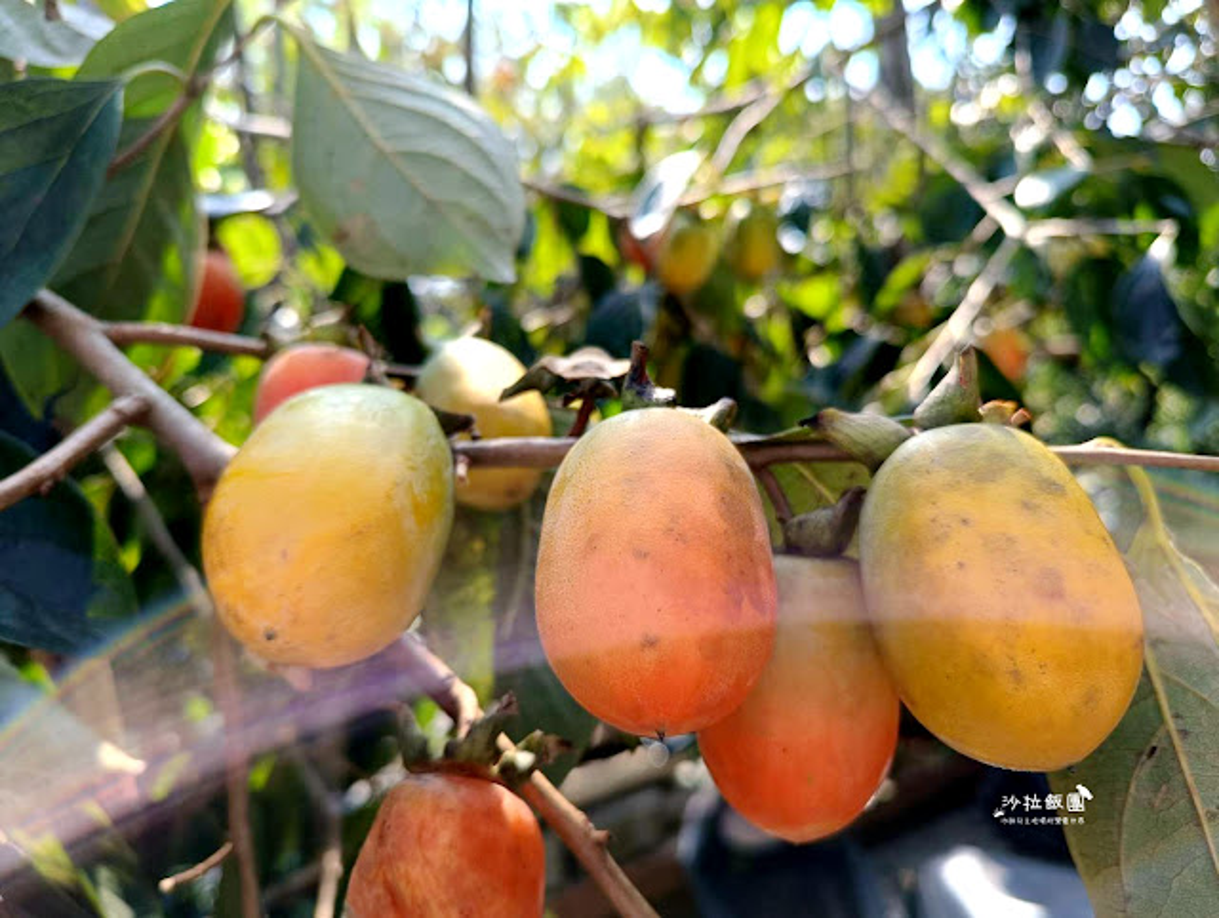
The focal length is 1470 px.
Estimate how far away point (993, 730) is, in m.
0.18
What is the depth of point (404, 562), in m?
0.21
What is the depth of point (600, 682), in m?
0.18
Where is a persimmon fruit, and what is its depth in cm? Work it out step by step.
Position in the image: (1000, 598)
Edges: (928, 431), (1073, 762)
Apparent size = sqrt((1073 - 928)^2 + (762 - 431)^2) = 361 px
Actual size: about 4.5 cm
Depth = focal length * actual size / apparent size = 1470 * 4.5 / 361 = 18.3 cm
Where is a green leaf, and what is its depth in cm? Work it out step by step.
Position in the image: (402, 170)
Edges: (298, 77), (515, 269)
Apparent size = sqrt((515 - 298)^2 + (269 - 77)^2) = 290 px
Actual size: about 5.4 cm
Depth = focal length * actual size / apparent size = 1470 * 5.4 / 290 = 27.4 cm
